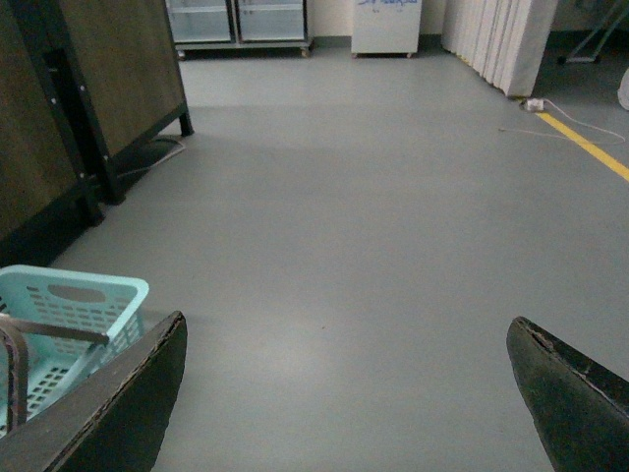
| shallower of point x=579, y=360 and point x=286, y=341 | point x=579, y=360 |
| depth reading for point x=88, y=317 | 70.0 centimeters |
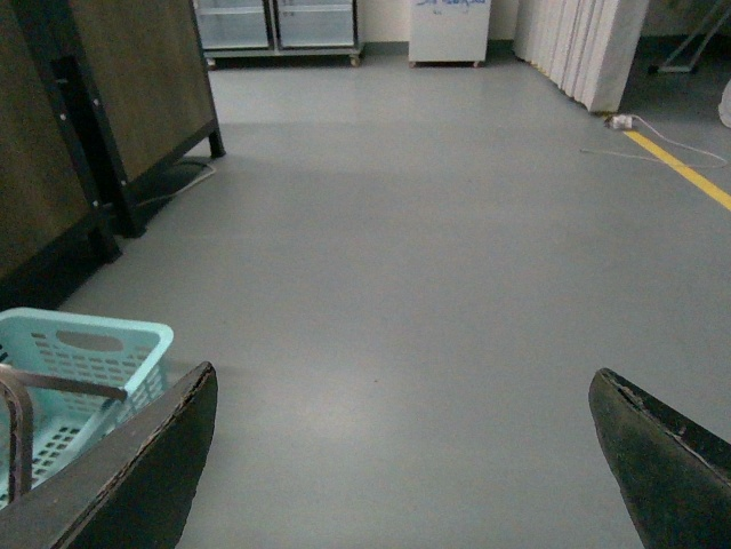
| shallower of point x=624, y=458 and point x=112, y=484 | point x=112, y=484 |
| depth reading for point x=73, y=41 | 100.2 centimeters |
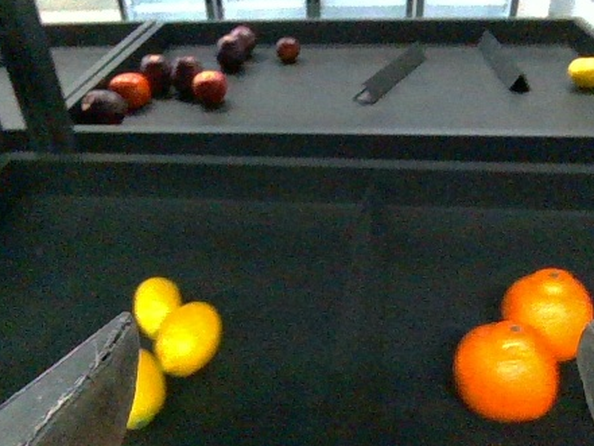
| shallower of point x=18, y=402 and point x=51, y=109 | point x=18, y=402 |
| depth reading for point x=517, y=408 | 46.8 centimeters |
